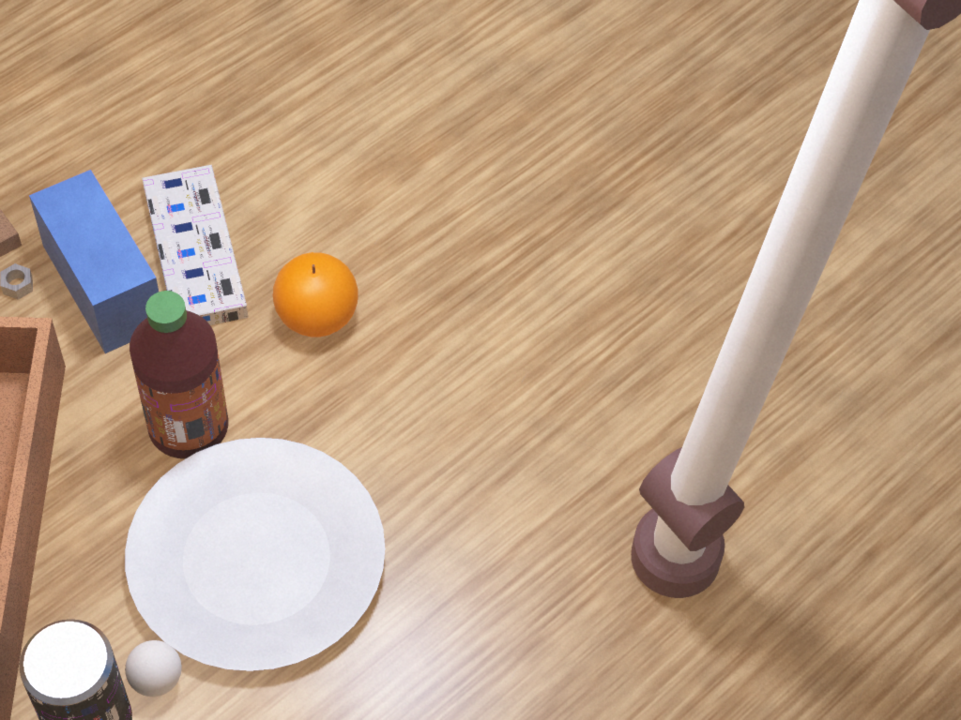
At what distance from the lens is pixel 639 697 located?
1.467 metres

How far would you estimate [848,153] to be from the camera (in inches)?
43.33

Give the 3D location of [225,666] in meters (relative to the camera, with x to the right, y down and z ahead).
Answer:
(-0.196, 0.236, 1.450)

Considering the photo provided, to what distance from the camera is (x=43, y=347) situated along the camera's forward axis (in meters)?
1.532

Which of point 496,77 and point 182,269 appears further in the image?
point 496,77

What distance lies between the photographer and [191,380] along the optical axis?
4.818ft

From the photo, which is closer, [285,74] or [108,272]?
[108,272]

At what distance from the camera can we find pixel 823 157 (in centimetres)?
111.1

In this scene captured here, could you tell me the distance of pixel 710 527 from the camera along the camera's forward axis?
55.96 inches

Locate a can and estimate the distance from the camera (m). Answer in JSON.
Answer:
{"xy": [73, 674], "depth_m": 1.332}

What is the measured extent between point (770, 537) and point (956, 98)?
1.711 ft

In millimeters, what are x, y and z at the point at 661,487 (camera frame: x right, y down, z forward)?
(137, 96, 1427)

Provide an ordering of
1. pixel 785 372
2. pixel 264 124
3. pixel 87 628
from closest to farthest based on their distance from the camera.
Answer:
pixel 87 628 < pixel 785 372 < pixel 264 124

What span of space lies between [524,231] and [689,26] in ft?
0.987

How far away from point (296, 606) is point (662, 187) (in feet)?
1.746

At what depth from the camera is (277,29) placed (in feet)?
5.978

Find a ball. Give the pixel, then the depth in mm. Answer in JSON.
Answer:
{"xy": [153, 668], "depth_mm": 1422}

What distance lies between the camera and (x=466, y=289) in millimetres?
1667

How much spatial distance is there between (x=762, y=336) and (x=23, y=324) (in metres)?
0.635
